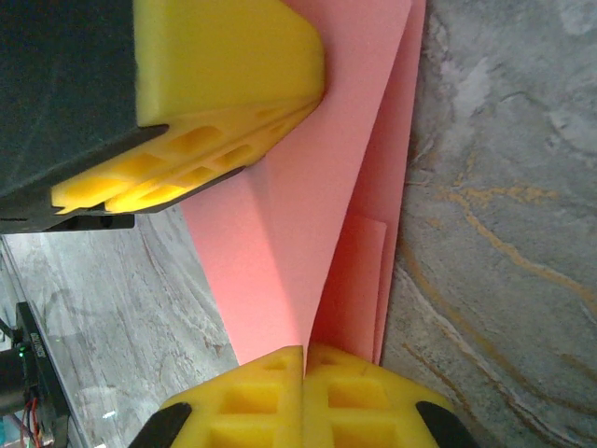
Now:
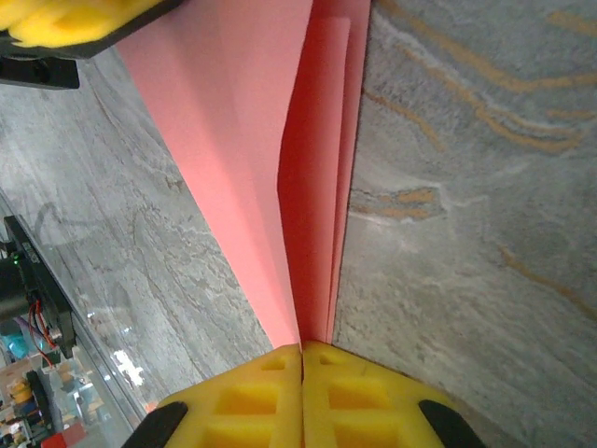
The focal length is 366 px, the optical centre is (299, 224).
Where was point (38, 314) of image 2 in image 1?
[33, 412]
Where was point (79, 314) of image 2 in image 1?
[78, 422]
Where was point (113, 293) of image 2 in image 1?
[124, 417]
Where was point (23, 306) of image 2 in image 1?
[19, 404]
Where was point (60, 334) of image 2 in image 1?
[52, 440]
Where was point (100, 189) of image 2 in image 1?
[131, 318]
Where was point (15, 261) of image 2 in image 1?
[20, 354]
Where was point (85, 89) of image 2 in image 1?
[134, 231]
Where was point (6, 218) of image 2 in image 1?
[18, 304]
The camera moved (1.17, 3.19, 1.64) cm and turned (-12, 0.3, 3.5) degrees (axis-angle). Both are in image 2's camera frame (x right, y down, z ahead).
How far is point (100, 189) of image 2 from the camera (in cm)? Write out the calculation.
In image 1: (131, 318)
Lens distortion: small
Corrected for the turn = (131, 318) rotated by (12, -0.3, -3.5) degrees = (138, 249)
Parallax in y = 249 - 189 = 60 px
Pixels from centre = 249 - 224 = 25 px
Depth = (focal length · move down - pixels from centre · move ahead) / parallax = (366 · 3.19 - 25 · 1.64) / 60 = (1167.54 - 41) / 60 = 1126.54 / 60 = 18.8 cm
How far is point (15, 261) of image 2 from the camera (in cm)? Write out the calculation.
In image 1: (20, 354)
Lens distortion: small
Corrected for the turn = (20, 354) rotated by (12, -0.3, -3.5) degrees = (38, 289)
Parallax in y = 289 - 261 = 28 px
Pixels from centre = 289 - 224 = 65 px
Depth = (focal length · move down - pixels from centre · move ahead) / parallax = (366 · 3.19 - 65 · 1.64) / 28 = (1167.54 - 106.6) / 28 = 1060.94 / 28 = 37.9 cm
